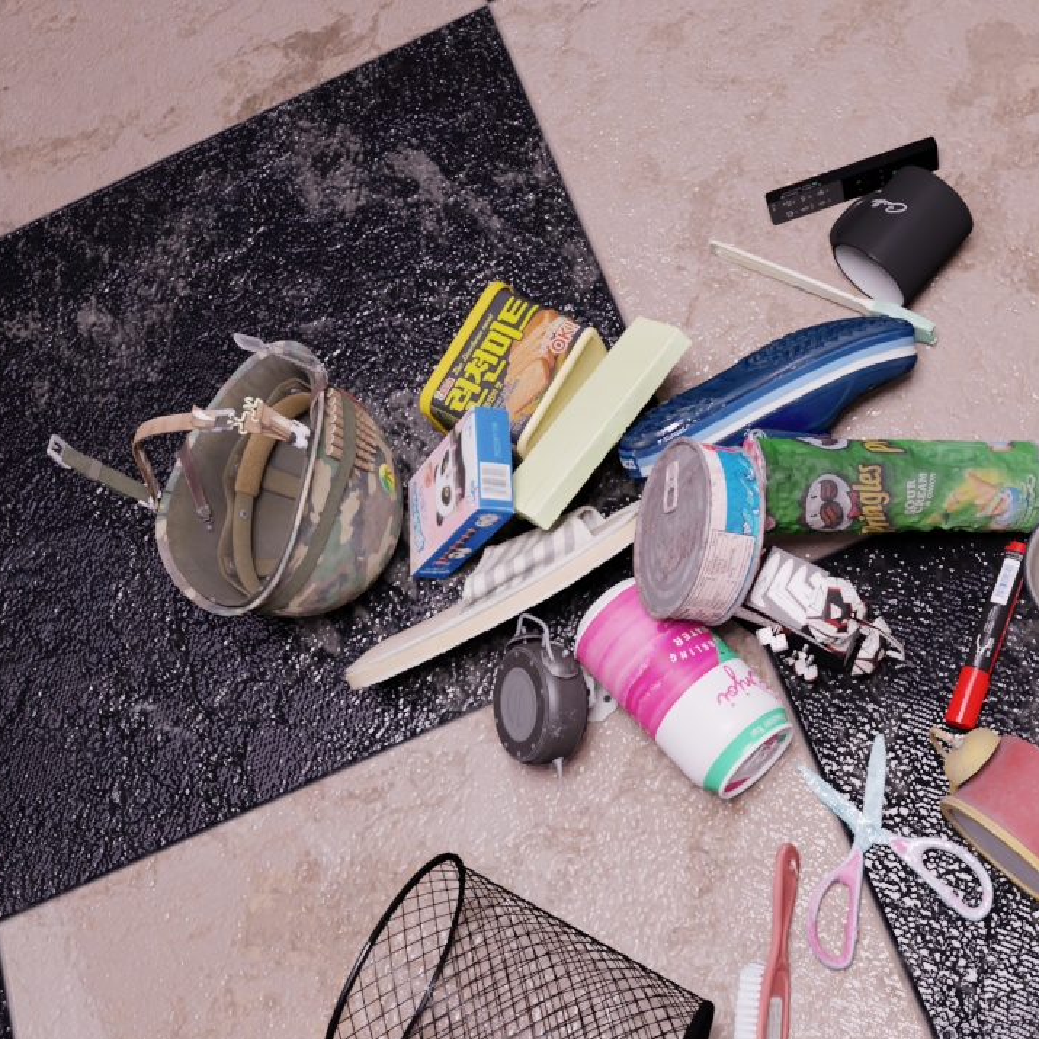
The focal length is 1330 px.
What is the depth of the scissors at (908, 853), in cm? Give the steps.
Opposite edges: (880, 734), (836, 969)
Real size parallel to the image plane ≈ 17.2 cm
Apparent size = sqrt((880 - 836)^2 + (969 - 734)^2) = 239 px
Distance from the camera = focal length * real size / apparent size = 1330 * 17.2 / 239 = 95.7 cm
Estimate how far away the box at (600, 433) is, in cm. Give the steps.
Opposite edges: (669, 324), (520, 516)
Real size parallel to the image plane ≈ 19.3 cm
Apparent size = sqrt((669 - 520)^2 + (516 - 324)^2) = 243 px
Distance from the camera = focal length * real size / apparent size = 1330 * 19.3 / 243 = 105.6 cm
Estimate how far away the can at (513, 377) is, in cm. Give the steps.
Opposite edges: (525, 299), (443, 432)
Real size parallel to the image plane ≈ 13.1 cm
Apparent size = sqrt((525 - 443)^2 + (432 - 299)^2) = 156 px
Distance from the camera = focal length * real size / apparent size = 1330 * 13.1 / 156 = 111.7 cm
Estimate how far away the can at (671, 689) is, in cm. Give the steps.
Opposite edges: (600, 597), (766, 772)
Real size parallel to the image plane ≈ 18.0 cm
Apparent size = sqrt((766 - 600)^2 + (772 - 597)^2) = 241 px
Distance from the camera = focal length * real size / apparent size = 1330 * 18.0 / 241 = 99.3 cm
